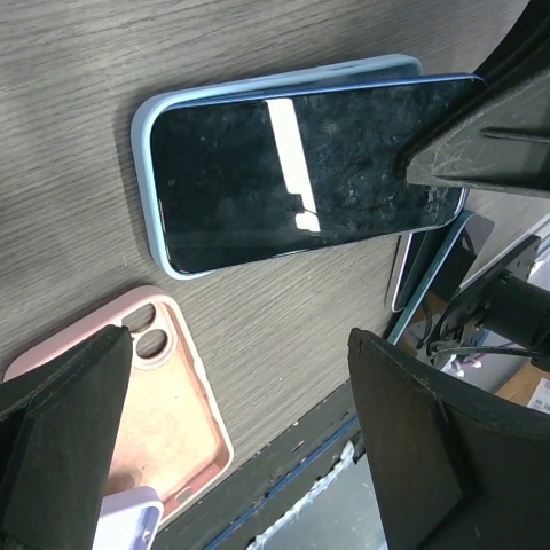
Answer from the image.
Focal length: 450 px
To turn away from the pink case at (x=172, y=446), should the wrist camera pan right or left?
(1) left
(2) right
(2) right
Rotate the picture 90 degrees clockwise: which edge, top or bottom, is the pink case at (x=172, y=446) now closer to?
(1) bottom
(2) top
(2) top
